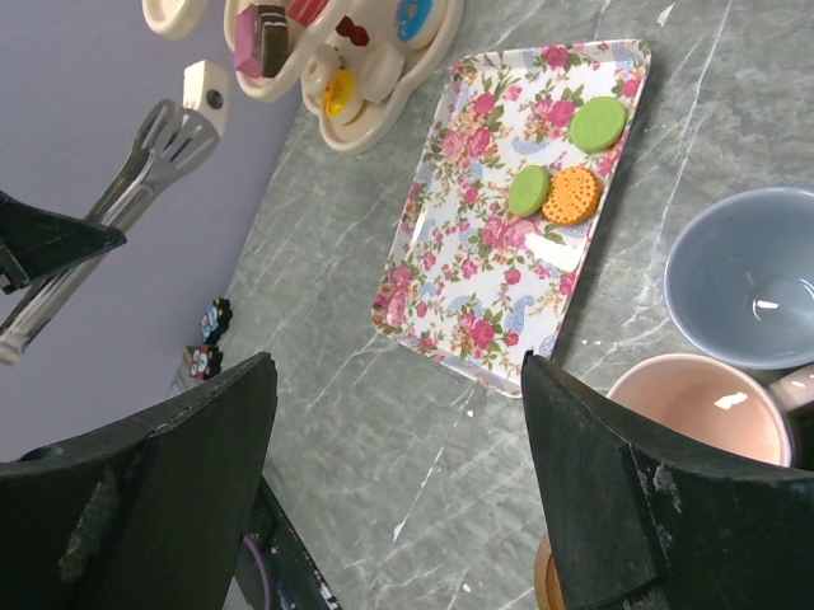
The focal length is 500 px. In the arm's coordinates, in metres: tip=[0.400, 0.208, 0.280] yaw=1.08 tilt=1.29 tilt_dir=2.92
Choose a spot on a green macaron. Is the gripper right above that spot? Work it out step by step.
Green macaron: pixel (598, 123)
Where the gripper would land: (675, 416)
Error right in the picture ~ -0.020 m
Error up in the picture ~ 0.228 m
Picture right, in the arm's axes = (cos(yaw), sin(yaw)) = (cos(1.08), sin(1.08)) = (0.471, 0.882)
Picture up, in the arm's axes = (-sin(yaw), cos(yaw)) = (-0.882, 0.471)
Move = error right * picture right + error up * picture up = -0.020 * (0.471, 0.882) + 0.228 * (-0.882, 0.471) = (-0.211, 0.090) m
Target = tip + move = (0.400, 0.208) + (-0.211, 0.090) = (0.189, 0.298) m
Length of the move = sqrt((-0.211)**2 + 0.090**2) = 0.229 m
Lined up (within 0.02 m)? 0.229 >= 0.02, so no
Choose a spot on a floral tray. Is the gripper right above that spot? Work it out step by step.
Floral tray: pixel (478, 282)
Where the gripper would land: (675, 416)
Error right in the picture ~ -0.148 m
Error up in the picture ~ 0.127 m
Picture right, in the arm's axes = (cos(yaw), sin(yaw)) = (cos(1.08), sin(1.08)) = (0.471, 0.882)
Picture up, in the arm's axes = (-sin(yaw), cos(yaw)) = (-0.882, 0.471)
Move = error right * picture right + error up * picture up = -0.148 * (0.471, 0.882) + 0.127 * (-0.882, 0.471) = (-0.182, -0.071) m
Target = tip + move = (0.400, 0.208) + (-0.182, -0.071) = (0.218, 0.137) m
Length of the move = sqrt((-0.182)**2 + (-0.071)**2) = 0.195 m
Lined up (within 0.02 m)? 0.195 >= 0.02, so no
